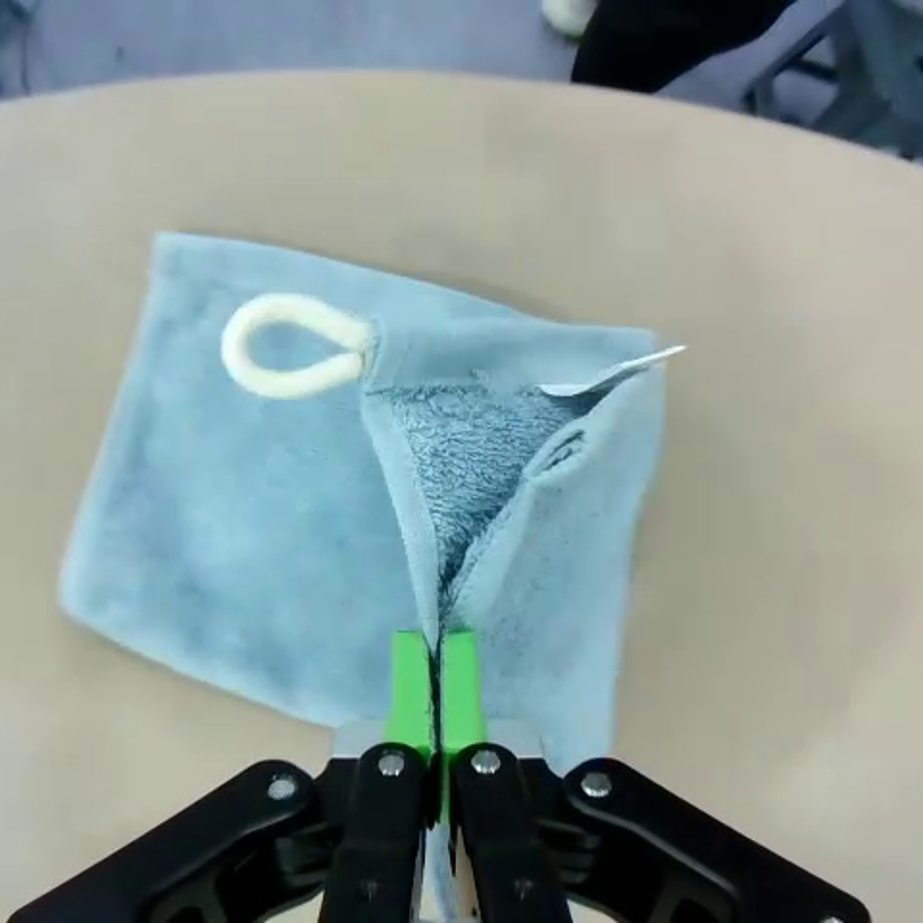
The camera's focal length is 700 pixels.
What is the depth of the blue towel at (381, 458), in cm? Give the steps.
Physical size ≈ 18.0 cm
Endpoints: (321, 722), (421, 284)
Size in pixels = √((421 - 321)² + (722 - 284)²) = 449 px
Depth = focal length × physical size / size in pixels = 700 × 18.0 / 449 = 28.1 cm
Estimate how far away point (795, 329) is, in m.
0.264
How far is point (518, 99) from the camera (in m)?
0.271
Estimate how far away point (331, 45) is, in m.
1.176
